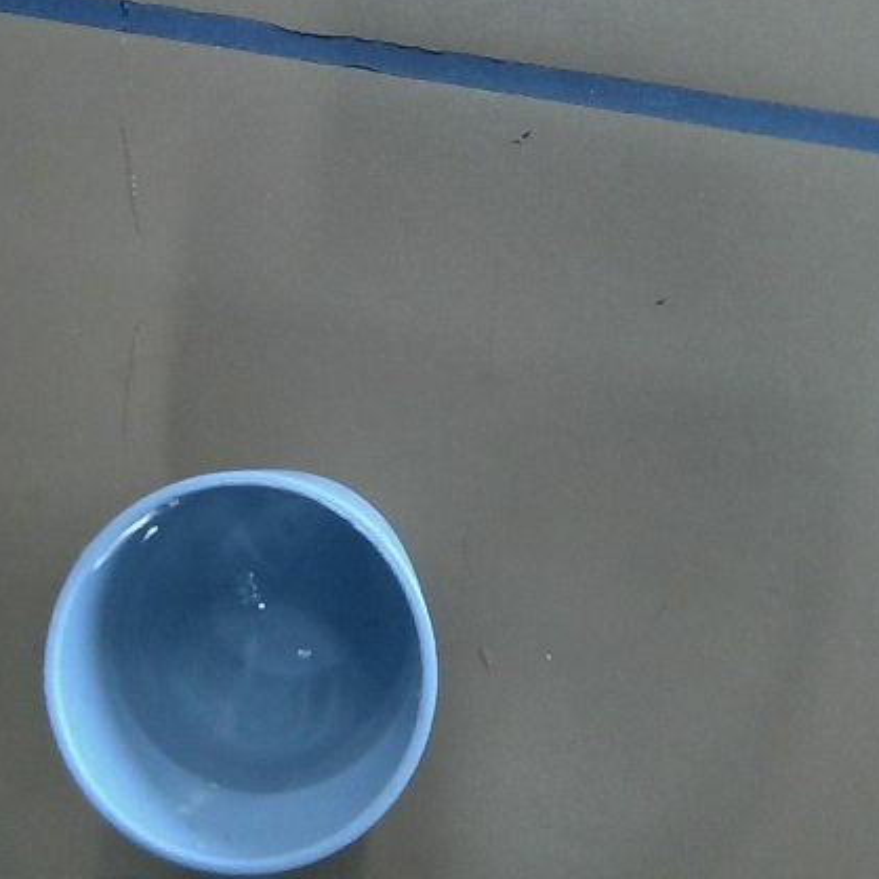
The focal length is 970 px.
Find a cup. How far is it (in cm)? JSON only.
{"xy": [240, 663], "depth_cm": 27.5}
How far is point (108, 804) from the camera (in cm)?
19.3
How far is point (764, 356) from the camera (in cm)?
28.9
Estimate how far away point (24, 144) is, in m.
0.30
